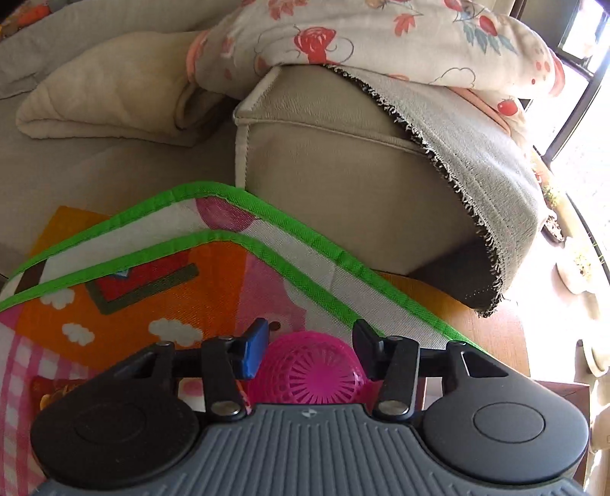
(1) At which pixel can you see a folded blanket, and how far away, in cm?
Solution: (106, 99), 28.4 centimeters
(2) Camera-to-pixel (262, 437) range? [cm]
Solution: 4.8 centimeters
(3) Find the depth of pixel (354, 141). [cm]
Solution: 15.4 centimeters
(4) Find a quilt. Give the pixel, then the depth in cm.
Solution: (381, 38), 16.0 centimeters
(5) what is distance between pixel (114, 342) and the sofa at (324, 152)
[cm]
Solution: 19.0 centimeters
